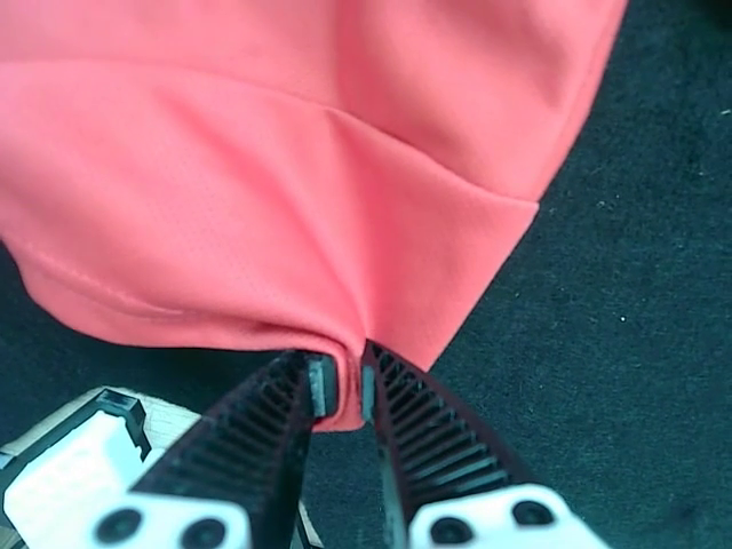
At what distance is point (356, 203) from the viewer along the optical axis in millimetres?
144

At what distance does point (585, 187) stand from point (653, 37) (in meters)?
0.04

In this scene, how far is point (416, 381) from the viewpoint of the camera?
11.2 centimetres

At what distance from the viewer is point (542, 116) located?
0.430 ft

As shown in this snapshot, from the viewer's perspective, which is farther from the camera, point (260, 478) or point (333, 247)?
point (333, 247)

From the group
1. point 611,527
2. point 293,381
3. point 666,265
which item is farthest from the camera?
point 611,527

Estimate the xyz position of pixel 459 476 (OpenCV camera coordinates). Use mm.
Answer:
(13, 34, 86)

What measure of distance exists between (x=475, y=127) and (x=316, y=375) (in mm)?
73

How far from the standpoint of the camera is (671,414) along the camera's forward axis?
0.18 meters

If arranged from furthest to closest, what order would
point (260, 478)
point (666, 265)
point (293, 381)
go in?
point (666, 265)
point (293, 381)
point (260, 478)

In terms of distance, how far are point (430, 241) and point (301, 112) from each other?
49mm

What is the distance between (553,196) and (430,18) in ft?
0.20

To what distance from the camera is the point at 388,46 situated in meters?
0.12

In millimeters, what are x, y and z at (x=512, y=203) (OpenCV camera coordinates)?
(35, -19, 136)

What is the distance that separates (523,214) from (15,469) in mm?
208

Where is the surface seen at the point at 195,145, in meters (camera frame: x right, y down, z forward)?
(-0.047, -0.033, 0.132)

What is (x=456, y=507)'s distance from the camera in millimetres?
77

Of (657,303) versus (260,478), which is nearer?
(260,478)

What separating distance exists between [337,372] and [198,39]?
9.1 cm

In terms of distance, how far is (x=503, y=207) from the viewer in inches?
5.37

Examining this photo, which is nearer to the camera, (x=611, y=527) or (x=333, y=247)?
(x=333, y=247)

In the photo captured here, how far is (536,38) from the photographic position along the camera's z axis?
0.403ft

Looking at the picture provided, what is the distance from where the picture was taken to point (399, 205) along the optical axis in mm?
141
